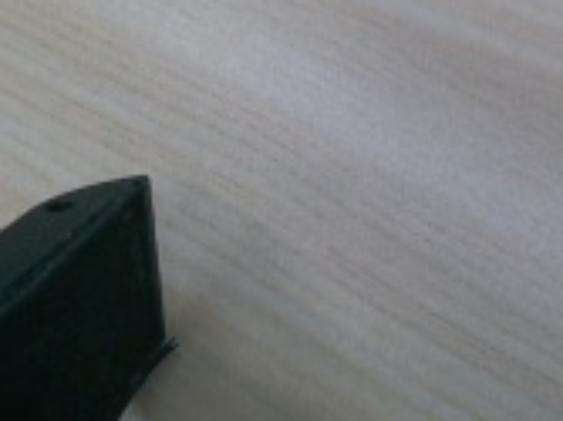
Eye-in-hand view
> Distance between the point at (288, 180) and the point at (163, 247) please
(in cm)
2.0 cm
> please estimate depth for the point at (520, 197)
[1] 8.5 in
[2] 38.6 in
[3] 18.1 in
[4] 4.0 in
[4] 4.0 in
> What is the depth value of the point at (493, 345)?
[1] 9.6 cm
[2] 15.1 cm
[1] 9.6 cm
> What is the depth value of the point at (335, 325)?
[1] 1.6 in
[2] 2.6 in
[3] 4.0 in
[3] 4.0 in
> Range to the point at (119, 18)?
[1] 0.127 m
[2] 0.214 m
[1] 0.127 m
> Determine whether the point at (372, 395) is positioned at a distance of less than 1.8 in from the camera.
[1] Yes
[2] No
[2] No
